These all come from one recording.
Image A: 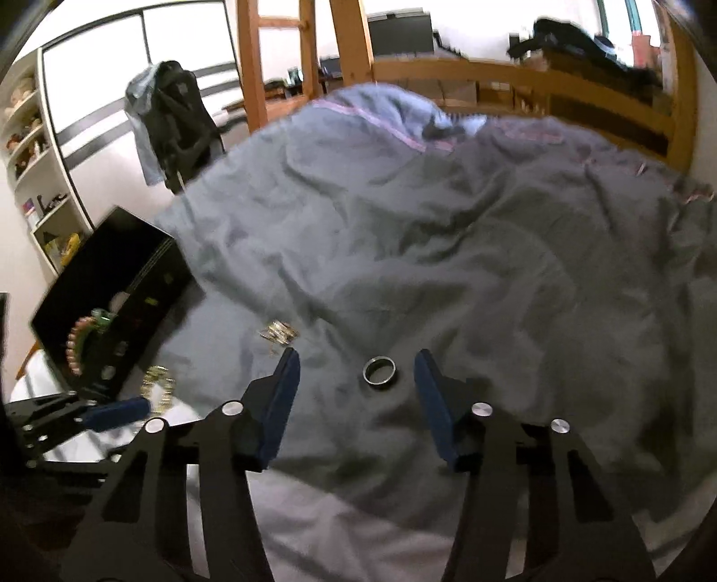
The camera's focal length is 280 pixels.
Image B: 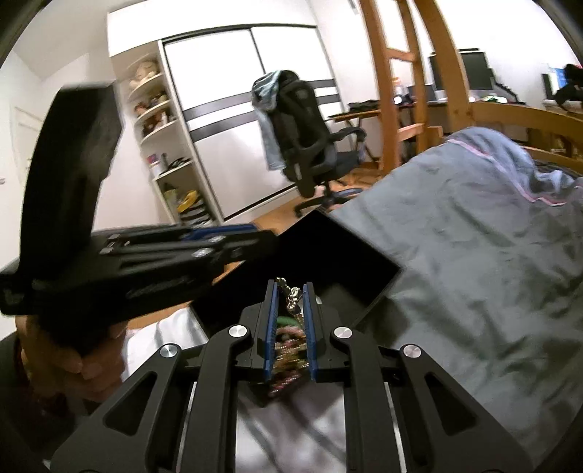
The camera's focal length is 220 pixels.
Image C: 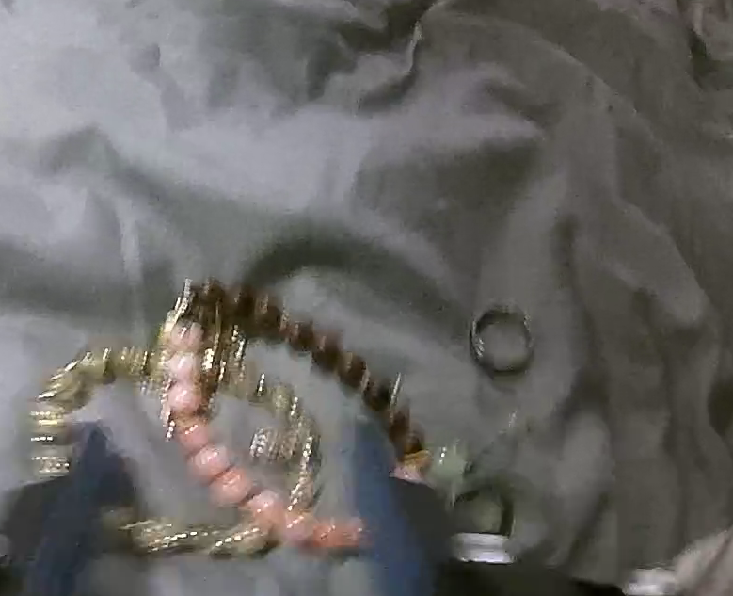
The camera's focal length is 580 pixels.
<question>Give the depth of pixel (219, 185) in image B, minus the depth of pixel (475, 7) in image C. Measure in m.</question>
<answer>1.605 metres.</answer>
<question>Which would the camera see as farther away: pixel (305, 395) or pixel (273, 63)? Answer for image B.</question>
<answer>Pixel (273, 63).</answer>
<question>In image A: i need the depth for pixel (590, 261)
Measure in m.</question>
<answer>~0.151 metres.</answer>
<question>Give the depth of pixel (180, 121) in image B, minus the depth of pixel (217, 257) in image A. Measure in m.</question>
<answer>1.251 metres.</answer>
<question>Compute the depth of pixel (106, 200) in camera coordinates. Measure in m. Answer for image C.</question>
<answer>~0.139 metres.</answer>
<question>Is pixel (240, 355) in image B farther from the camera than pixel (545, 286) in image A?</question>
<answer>No.</answer>
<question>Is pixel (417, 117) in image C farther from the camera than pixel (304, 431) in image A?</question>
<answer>Yes.</answer>
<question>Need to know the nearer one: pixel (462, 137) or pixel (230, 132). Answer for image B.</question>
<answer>Pixel (462, 137).</answer>
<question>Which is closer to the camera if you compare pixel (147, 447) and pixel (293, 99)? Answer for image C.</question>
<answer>Pixel (147, 447).</answer>
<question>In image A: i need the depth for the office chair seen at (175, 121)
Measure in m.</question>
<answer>~0.956 metres.</answer>
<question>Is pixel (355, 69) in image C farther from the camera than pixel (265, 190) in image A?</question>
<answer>No.</answer>
